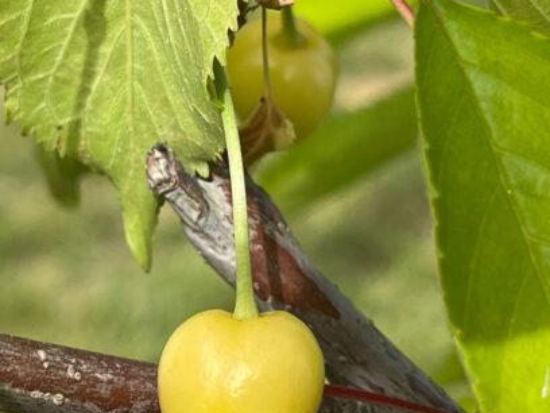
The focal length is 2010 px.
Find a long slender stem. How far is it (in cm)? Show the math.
Position in the image: (239, 204)
Endpoints: (220, 64), (247, 317)
Size in pixels = sqrt((247 - 220)^2 + (317 - 64)^2) = 254 px
Physical size ≈ 2.9 cm
Distance from the camera = focal length * physical size / size in pixels = 2010 * 2.9 / 254 = 22.9 cm
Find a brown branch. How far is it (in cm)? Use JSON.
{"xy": [348, 352], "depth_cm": 25.1}
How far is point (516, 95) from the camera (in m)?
0.213
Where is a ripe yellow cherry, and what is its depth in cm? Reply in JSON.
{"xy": [239, 392], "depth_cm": 21.8}
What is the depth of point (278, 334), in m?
0.222
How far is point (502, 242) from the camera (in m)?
0.210
